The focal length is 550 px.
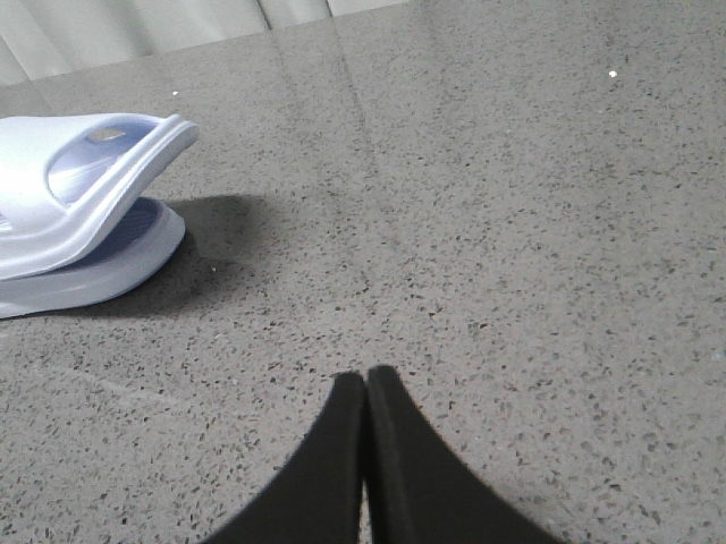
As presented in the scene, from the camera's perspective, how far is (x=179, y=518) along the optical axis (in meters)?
0.199

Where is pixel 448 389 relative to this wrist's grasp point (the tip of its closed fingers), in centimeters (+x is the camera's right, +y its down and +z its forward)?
(2.9, 1.6, 8.8)

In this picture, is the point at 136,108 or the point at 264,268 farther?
the point at 136,108

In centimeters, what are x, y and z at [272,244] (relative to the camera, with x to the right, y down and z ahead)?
(-5.2, -0.9, 30.7)

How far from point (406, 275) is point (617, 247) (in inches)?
3.56

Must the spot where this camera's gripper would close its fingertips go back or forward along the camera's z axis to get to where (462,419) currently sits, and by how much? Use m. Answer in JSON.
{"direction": "forward", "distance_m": 0.078}

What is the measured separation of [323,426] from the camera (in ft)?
0.294

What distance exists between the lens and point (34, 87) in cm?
70.8

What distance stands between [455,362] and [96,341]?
7.39 inches

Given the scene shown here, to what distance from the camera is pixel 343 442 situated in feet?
0.277

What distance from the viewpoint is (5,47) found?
0.747 meters

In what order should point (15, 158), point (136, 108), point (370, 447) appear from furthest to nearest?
1. point (136, 108)
2. point (15, 158)
3. point (370, 447)

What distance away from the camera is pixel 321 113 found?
1.357 feet

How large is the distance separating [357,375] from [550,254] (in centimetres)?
15.7

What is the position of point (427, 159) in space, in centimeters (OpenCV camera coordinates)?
(3.5, -6.0, 32.7)

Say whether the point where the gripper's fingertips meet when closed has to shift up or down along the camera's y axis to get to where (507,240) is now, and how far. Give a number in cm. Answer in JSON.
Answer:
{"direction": "up", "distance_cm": 4.1}

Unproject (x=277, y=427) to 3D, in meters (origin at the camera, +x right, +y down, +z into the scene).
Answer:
(-0.035, 0.065, 0.216)

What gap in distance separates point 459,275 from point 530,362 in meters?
0.056

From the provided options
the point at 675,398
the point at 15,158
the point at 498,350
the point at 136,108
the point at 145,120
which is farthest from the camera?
the point at 136,108

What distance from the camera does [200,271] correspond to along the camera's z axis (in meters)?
0.308

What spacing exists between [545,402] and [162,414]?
15.6 cm

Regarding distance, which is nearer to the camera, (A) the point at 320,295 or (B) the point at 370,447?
(B) the point at 370,447

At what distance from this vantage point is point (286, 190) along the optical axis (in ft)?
1.135

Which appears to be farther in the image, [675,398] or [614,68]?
[614,68]

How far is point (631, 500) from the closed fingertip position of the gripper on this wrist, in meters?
0.095

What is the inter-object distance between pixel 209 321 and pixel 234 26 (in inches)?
18.49

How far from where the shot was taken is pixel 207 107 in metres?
0.490
